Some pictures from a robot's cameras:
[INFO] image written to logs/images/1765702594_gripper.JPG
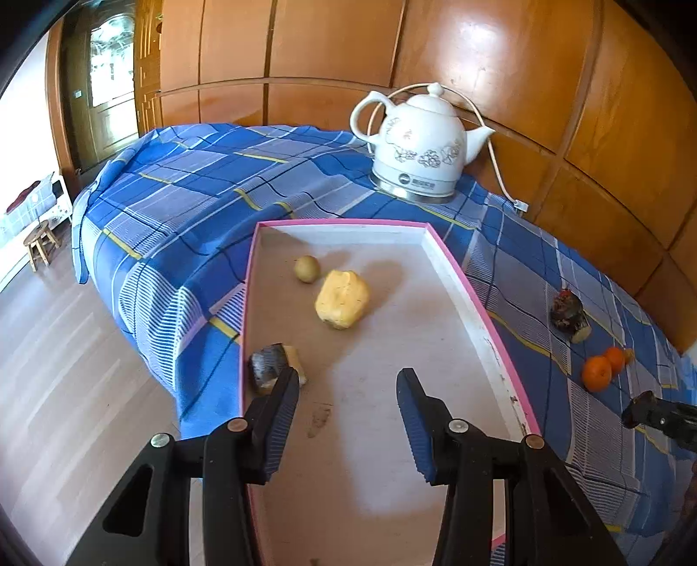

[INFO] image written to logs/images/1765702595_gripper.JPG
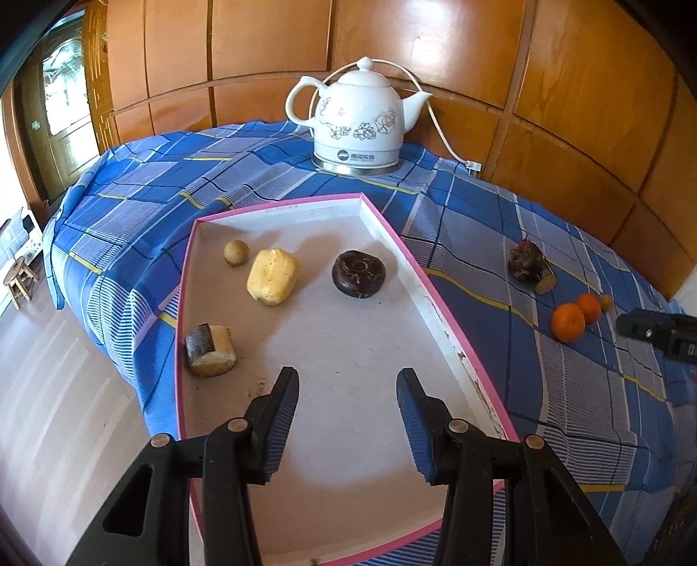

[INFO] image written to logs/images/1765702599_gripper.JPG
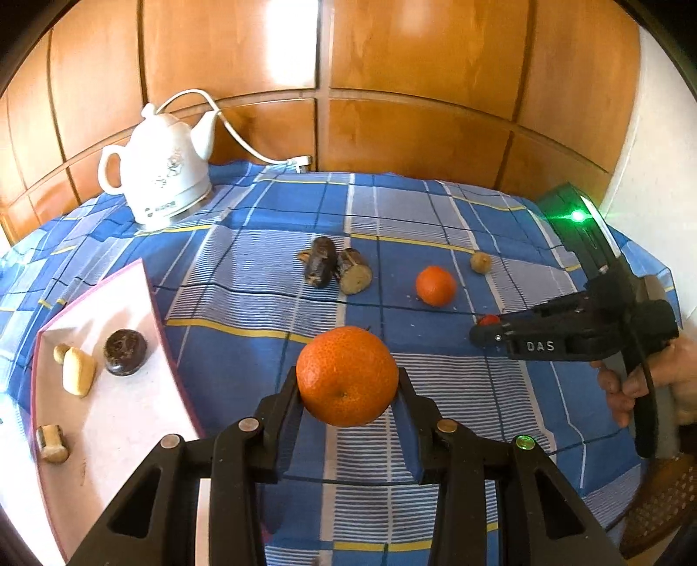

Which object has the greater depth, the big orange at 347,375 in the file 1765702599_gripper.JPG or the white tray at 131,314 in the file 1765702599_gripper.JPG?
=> the white tray
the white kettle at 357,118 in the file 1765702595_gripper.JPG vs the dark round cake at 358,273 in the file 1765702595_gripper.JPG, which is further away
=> the white kettle
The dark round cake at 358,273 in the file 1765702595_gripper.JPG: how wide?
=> 0.043 m
